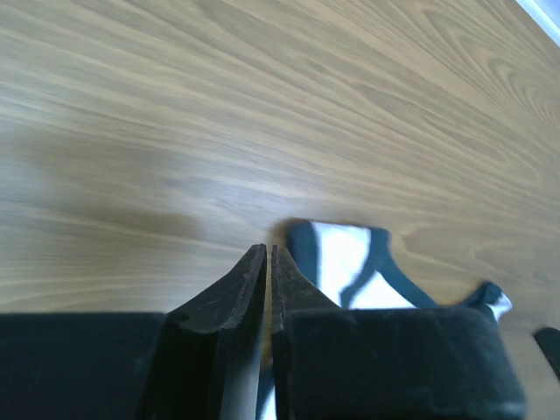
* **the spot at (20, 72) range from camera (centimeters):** 14.2
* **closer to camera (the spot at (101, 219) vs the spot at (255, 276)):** spot at (255, 276)
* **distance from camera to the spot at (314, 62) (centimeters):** 21.2
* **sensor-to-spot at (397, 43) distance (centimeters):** 24.4
